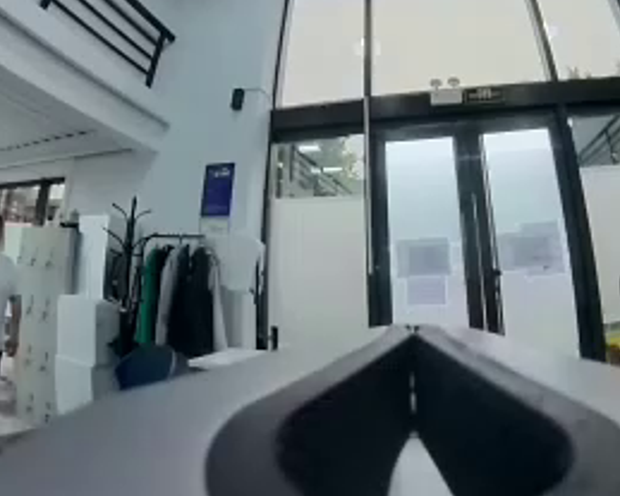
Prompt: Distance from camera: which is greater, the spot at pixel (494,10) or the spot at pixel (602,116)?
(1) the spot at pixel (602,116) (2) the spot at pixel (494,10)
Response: 2

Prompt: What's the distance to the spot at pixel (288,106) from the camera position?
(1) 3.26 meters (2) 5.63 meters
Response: 1

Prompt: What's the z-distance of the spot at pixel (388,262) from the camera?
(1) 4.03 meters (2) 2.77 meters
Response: 2

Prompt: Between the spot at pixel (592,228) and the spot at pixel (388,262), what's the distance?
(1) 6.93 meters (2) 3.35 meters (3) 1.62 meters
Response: 3

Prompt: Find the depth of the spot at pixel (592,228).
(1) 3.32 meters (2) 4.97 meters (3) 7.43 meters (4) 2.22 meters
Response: 4

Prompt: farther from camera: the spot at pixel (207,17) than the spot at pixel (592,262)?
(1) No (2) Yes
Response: 2

